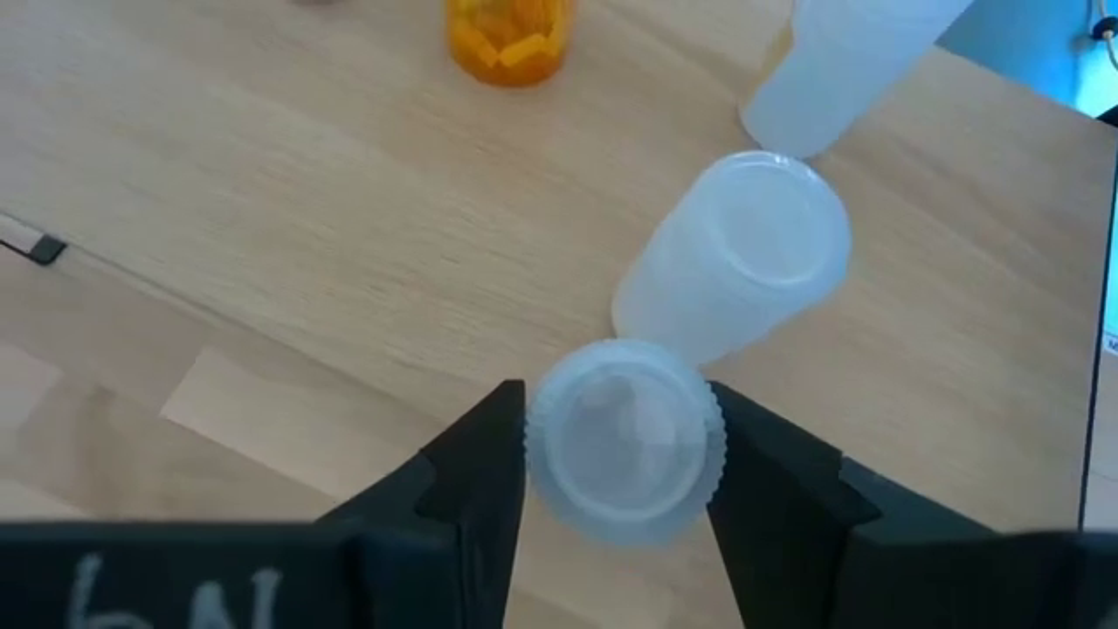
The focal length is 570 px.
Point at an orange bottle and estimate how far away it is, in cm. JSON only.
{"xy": [505, 35], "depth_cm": 16.7}
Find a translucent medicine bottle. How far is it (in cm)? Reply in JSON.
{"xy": [621, 435], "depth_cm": 8.9}
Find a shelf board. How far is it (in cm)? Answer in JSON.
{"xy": [262, 208], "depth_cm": 15.3}
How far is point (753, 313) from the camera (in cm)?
10.5
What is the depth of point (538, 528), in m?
0.275
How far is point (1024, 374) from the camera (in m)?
0.168
